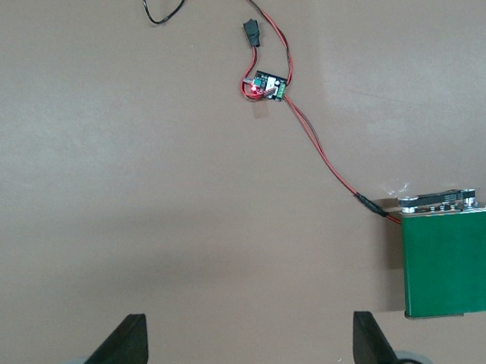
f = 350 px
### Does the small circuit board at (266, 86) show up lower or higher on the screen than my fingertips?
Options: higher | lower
higher

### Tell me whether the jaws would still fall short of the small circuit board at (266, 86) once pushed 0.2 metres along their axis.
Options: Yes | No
Yes

